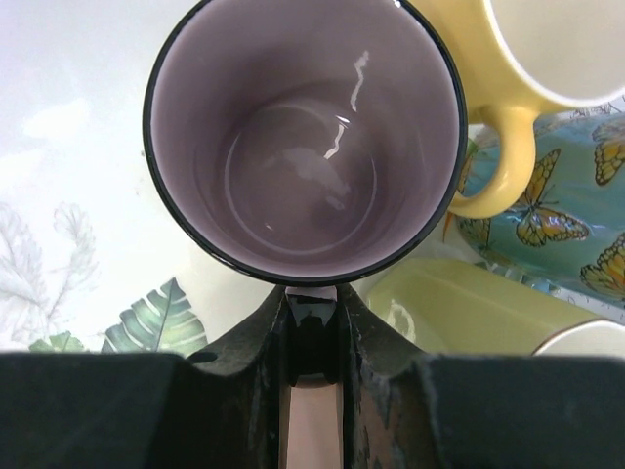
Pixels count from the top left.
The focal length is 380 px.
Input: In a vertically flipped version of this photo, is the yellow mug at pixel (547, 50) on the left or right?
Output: right
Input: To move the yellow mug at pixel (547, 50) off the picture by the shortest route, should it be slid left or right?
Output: right
